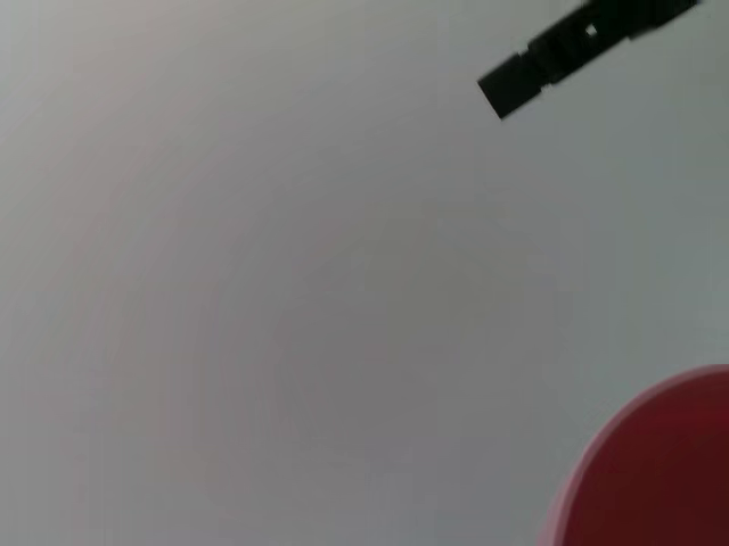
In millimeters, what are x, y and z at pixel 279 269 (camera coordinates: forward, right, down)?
(503, -56, -5)

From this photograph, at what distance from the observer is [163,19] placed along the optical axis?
1.681ft

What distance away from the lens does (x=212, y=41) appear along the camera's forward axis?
1.690ft

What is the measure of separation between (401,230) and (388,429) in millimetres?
147

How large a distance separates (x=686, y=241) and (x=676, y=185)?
0.149 ft

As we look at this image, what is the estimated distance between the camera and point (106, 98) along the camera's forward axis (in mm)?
504

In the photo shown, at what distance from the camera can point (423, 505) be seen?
1.550 feet

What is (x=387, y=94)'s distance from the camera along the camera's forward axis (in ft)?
1.774

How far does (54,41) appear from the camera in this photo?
506mm

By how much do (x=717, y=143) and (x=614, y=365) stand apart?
21.5cm

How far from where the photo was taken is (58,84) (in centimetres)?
50.1

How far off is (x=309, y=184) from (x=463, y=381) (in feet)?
0.603

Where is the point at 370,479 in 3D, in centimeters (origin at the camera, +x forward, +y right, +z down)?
(47.2, 0.9, 13.8)

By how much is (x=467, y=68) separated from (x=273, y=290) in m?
0.233

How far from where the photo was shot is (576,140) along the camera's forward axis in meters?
0.557

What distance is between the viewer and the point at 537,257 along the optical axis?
532mm

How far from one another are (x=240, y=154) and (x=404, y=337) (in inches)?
7.24

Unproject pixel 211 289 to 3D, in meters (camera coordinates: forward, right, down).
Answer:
(0.498, -0.104, 0.010)
